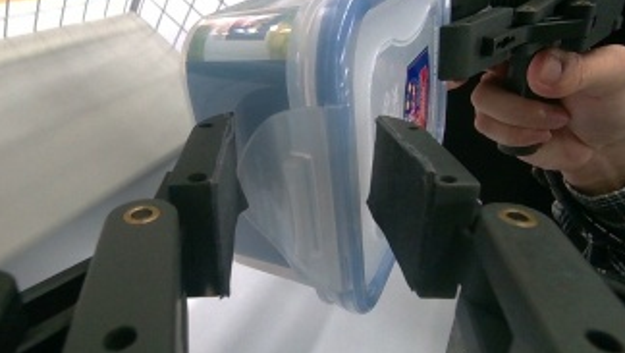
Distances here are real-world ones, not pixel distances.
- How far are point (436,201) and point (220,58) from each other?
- I'd say 3.2in.
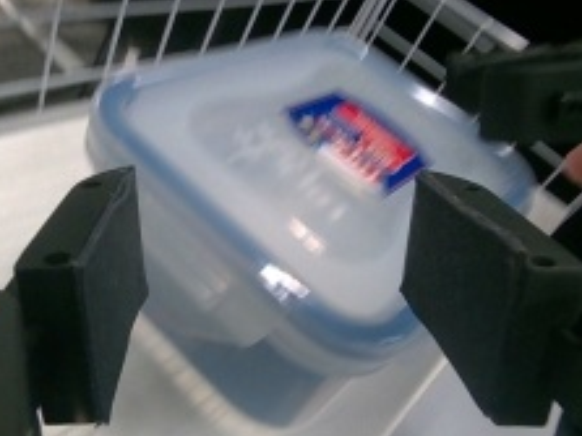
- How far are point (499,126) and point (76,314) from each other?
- I'd say 5.8in.
